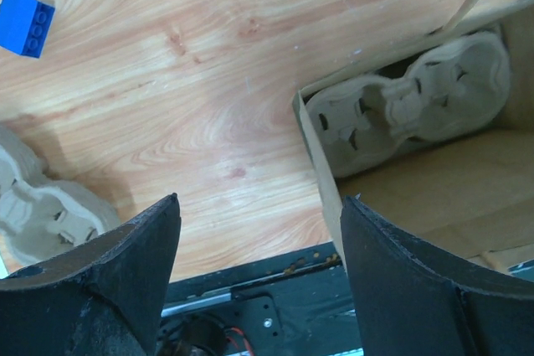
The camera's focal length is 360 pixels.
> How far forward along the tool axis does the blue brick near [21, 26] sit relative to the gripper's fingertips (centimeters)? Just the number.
29
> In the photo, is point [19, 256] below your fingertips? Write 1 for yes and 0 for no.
1
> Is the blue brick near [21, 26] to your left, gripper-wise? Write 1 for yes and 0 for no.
1
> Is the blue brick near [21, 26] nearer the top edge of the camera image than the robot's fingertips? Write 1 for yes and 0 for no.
1
